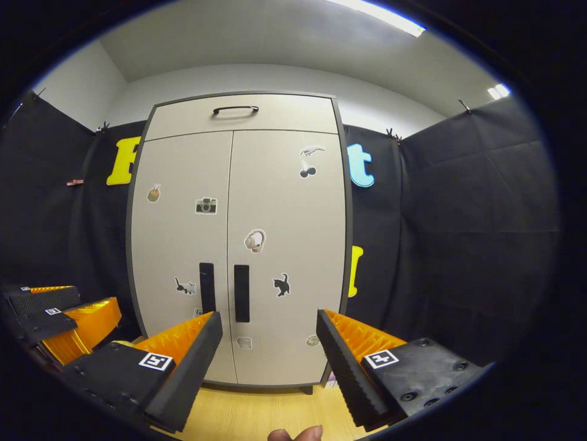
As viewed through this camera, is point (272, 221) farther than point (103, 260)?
No

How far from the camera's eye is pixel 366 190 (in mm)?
991

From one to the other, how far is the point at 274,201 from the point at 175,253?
258 mm

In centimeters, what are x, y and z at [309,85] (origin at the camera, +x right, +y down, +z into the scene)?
(15.7, -111.8, 111.7)

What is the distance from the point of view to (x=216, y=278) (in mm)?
380

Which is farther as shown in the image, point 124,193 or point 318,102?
point 124,193

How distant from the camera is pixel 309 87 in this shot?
1114mm

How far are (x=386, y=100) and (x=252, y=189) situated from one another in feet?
5.453

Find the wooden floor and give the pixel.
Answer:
(254, 416)

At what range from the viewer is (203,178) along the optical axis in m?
0.396

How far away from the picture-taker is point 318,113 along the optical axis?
44.9cm

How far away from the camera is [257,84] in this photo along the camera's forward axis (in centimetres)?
101.2

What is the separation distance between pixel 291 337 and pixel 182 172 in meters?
0.518

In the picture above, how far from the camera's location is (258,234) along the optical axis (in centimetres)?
39.9

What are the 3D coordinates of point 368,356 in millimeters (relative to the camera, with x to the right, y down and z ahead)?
(46, 84, 78)

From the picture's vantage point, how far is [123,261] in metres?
0.599

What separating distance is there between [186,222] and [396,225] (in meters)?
1.032

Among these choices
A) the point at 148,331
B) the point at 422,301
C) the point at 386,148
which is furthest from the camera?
the point at 386,148
